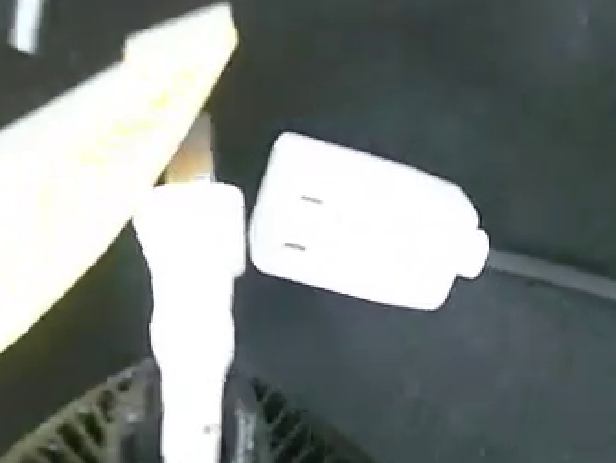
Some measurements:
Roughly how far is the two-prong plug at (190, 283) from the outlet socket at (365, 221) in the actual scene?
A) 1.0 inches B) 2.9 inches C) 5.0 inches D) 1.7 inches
B) 2.9 inches

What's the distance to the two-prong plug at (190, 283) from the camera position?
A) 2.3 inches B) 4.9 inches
B) 4.9 inches

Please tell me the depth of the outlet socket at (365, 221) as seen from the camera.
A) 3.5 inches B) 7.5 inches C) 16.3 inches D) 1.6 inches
B) 7.5 inches

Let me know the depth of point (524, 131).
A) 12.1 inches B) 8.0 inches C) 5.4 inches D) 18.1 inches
B) 8.0 inches

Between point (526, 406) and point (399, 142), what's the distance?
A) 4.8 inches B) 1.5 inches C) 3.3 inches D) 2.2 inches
C) 3.3 inches

